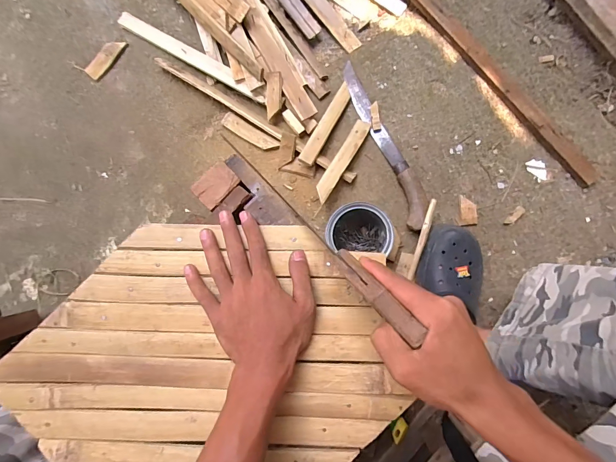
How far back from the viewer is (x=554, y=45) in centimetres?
71.2

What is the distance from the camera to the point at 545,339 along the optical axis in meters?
0.446

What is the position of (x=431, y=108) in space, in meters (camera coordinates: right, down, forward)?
(0.243, -0.243, 0.697)

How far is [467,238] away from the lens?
61.5 centimetres

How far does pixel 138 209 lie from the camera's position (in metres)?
0.721

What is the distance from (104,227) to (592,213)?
95.8cm

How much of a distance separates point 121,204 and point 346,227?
0.457m

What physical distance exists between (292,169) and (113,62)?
1.451 feet

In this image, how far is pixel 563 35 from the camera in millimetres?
711

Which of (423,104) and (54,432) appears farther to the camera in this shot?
(423,104)

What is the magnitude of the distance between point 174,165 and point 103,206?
166mm

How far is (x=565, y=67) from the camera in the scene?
70.9 centimetres

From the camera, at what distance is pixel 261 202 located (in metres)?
0.417

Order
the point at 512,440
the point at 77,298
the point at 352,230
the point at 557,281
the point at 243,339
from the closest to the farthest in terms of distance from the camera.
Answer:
1. the point at 512,440
2. the point at 243,339
3. the point at 77,298
4. the point at 557,281
5. the point at 352,230

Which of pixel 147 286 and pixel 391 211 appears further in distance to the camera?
pixel 391 211

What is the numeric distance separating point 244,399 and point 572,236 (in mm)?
679

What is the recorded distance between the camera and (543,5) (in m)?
0.711

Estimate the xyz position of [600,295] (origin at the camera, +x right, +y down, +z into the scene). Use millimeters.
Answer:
(368, 81, 446)

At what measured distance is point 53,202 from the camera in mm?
721

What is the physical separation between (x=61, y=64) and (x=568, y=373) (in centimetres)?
102.4

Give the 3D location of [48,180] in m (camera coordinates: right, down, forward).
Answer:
(-0.535, -0.104, 0.729)

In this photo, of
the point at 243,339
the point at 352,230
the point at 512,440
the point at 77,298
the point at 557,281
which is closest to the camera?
the point at 512,440

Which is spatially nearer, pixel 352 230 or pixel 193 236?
pixel 193 236
